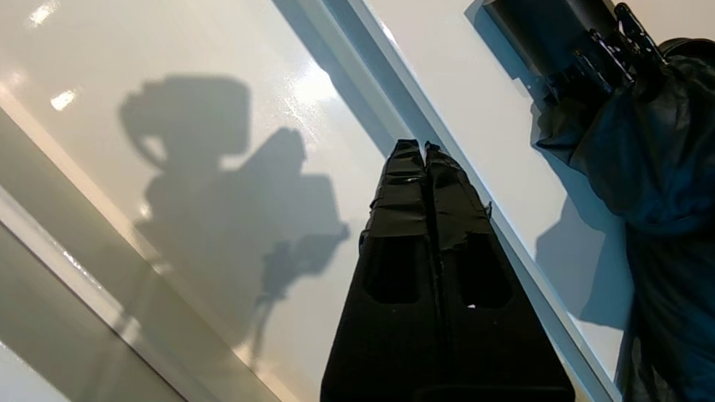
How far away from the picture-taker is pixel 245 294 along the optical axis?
323 millimetres

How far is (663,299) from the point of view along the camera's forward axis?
235 millimetres

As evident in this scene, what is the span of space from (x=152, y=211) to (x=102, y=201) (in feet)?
0.098

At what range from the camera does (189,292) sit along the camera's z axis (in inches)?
12.50

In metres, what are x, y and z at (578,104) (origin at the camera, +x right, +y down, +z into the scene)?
(0.100, -0.044, 0.205)

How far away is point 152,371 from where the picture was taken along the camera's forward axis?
25.4 cm

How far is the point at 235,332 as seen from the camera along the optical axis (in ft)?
1.081

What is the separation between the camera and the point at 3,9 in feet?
0.849

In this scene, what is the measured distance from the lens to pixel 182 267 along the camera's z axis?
1.026ft

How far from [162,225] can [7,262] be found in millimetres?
92

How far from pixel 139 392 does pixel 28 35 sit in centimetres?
20.4

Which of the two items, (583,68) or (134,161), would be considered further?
(134,161)

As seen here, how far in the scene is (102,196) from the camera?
0.966ft

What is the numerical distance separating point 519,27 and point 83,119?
0.816 ft

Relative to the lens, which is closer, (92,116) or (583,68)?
(583,68)

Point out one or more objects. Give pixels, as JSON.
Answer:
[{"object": "umbrella", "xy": [695, 211]}]

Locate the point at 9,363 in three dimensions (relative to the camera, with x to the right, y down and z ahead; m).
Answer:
(-0.137, 0.064, 0.191)

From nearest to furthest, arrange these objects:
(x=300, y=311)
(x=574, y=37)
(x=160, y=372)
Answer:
(x=574, y=37)
(x=160, y=372)
(x=300, y=311)
